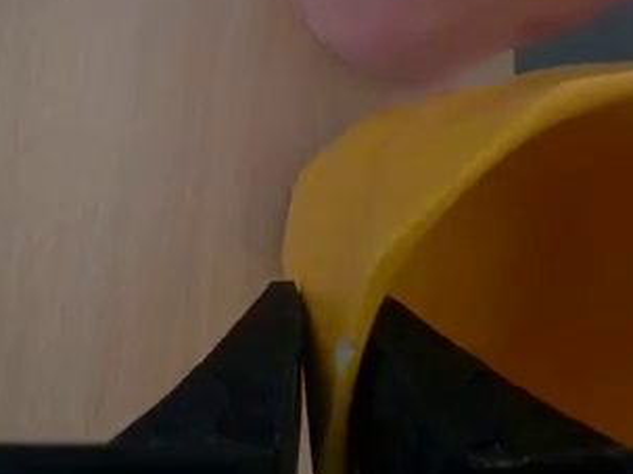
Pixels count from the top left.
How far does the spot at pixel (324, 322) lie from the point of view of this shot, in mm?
90mm, roughly.
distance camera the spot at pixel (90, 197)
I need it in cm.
The spot at pixel (90, 197) sits about 17.3cm away.
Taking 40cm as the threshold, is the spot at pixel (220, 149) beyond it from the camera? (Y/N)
N.
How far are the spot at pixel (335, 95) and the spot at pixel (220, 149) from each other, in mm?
42mm
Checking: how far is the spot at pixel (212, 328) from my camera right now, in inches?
Close to 7.3in.
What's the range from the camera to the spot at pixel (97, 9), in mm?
It's 180mm away.
